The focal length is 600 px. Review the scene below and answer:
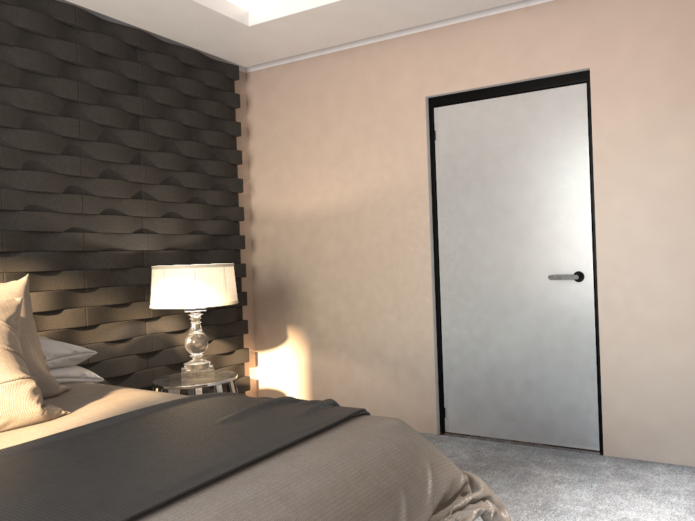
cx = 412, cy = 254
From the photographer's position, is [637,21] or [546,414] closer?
[637,21]

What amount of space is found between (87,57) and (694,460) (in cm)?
381

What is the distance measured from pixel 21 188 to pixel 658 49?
3244 mm

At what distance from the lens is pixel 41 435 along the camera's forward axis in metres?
1.77

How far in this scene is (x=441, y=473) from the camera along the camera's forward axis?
75.1 inches

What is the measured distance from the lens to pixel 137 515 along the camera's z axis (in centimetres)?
121

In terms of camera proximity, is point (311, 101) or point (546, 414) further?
point (311, 101)

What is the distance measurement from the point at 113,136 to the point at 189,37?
0.80 m

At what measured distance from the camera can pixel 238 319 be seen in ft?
13.7

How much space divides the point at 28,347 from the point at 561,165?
267 centimetres

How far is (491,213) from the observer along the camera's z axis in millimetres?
3561

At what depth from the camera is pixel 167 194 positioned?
143 inches

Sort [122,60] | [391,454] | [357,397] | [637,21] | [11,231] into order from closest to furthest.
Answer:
1. [391,454]
2. [11,231]
3. [637,21]
4. [122,60]
5. [357,397]

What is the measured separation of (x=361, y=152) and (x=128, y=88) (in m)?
1.42

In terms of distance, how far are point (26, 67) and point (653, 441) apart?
3.67 meters

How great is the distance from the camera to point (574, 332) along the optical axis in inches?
131

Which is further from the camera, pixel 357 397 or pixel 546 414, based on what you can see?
pixel 357 397

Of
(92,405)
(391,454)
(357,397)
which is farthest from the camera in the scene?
(357,397)

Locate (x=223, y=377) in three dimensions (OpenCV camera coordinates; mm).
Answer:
(-1048, 680, 3300)

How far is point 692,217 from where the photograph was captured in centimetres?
299

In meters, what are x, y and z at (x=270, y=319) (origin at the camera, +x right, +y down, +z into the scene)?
(-1.03, 0.47, 4.33)

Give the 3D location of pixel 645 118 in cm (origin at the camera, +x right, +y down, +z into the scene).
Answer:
(120, -71, 309)

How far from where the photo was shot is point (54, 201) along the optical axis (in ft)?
10.0
